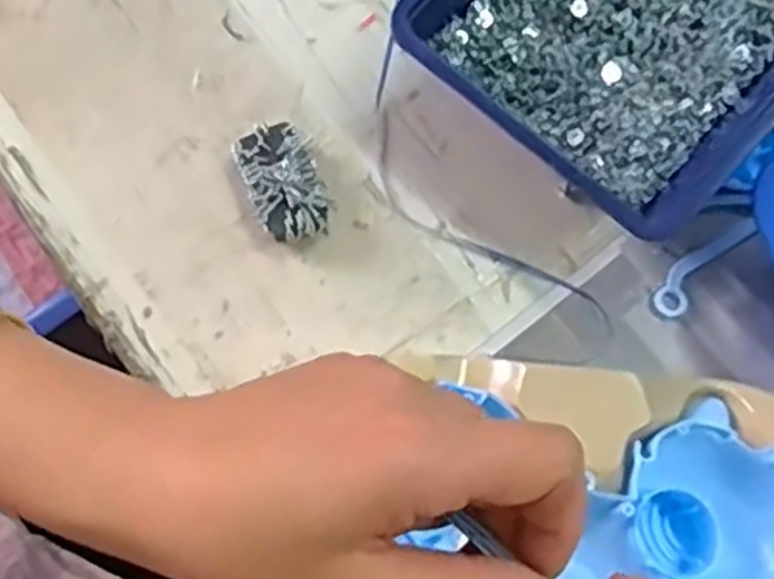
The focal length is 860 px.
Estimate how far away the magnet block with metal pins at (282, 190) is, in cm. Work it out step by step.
Edge pixels: (258, 125), (306, 243)
Physical size ≈ 5.7 cm
Size in the image = √((306 − 258)² + (243 − 125)²) = 127 px
Depth = focal length × physical size / size in the image = 860 × 5.7 / 127 = 38.6 cm
